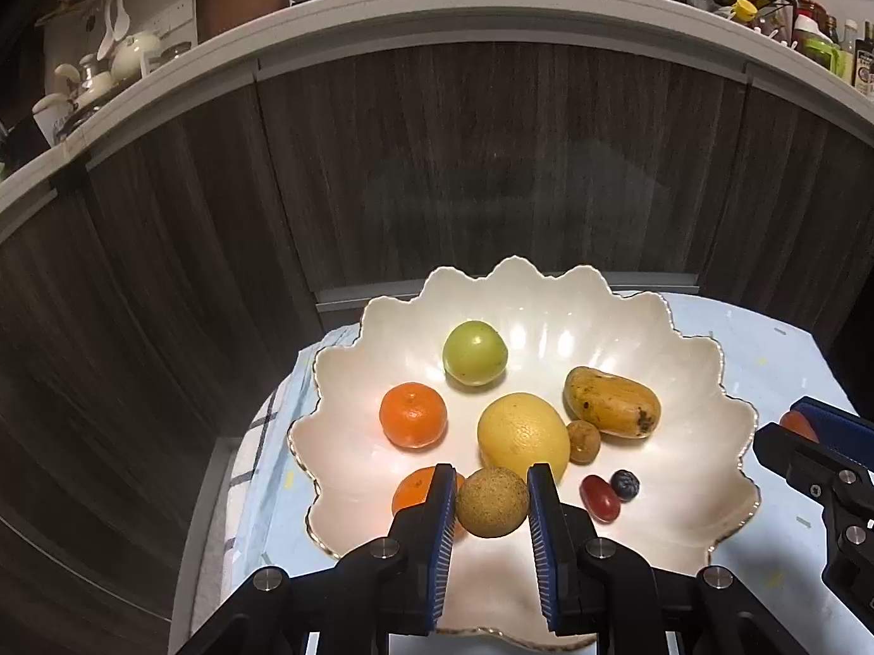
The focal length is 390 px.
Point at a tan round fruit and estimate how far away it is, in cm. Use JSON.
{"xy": [494, 499], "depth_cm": 10.8}
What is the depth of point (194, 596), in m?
0.534
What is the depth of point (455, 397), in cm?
29.7
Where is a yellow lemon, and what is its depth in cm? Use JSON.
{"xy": [522, 430], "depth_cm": 21.7}
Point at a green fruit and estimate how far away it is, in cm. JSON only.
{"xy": [472, 350], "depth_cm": 27.5}
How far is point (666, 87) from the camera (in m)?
0.323
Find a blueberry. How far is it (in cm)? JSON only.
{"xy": [623, 482], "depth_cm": 23.0}
